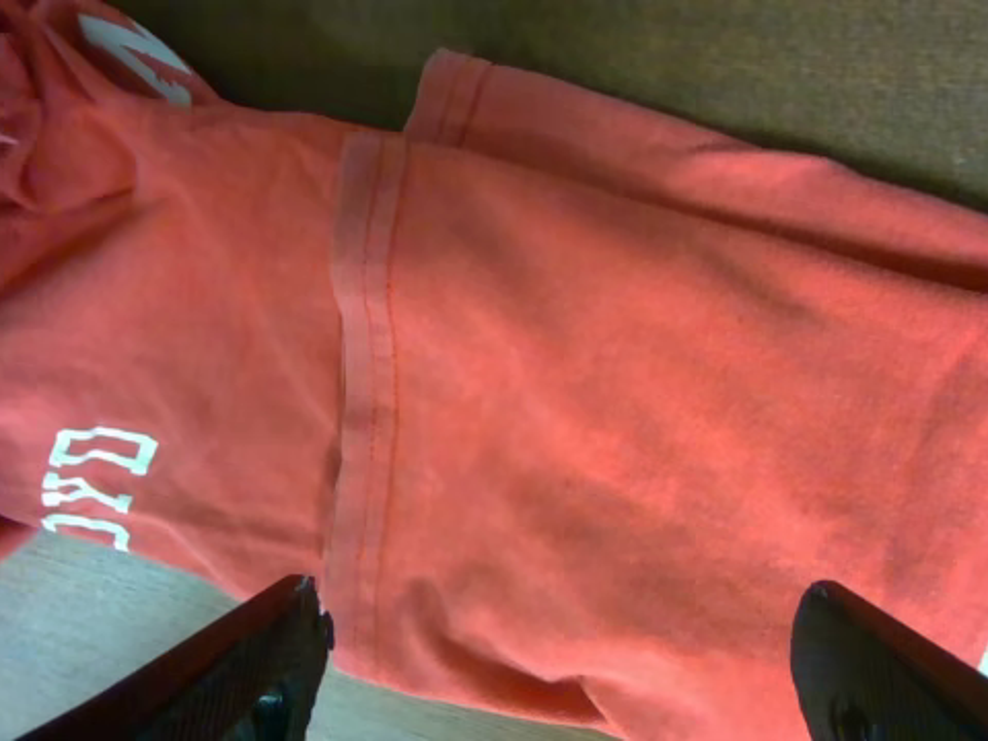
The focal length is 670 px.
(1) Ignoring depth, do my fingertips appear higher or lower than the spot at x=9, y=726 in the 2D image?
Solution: higher
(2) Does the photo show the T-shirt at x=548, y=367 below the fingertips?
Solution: no
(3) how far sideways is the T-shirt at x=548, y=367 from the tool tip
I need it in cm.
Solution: 0.3 cm left
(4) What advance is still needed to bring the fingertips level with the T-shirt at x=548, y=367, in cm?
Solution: about 9.4 cm
